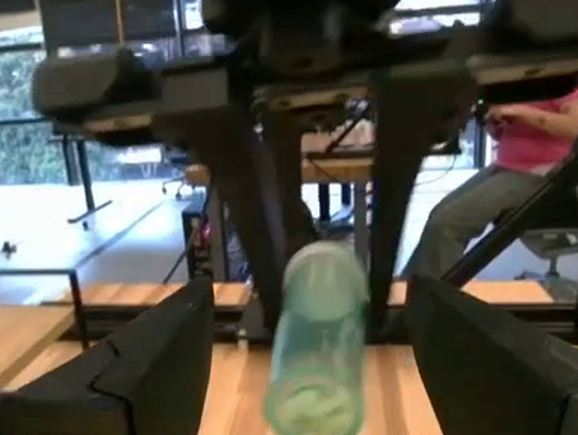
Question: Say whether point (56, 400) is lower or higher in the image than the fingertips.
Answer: Point (56, 400) is lower in the image.

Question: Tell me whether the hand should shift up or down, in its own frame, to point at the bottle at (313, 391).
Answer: You'd move down.

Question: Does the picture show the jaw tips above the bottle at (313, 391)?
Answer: Yes.

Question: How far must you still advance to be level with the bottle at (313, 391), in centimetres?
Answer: 1.5 centimetres more.

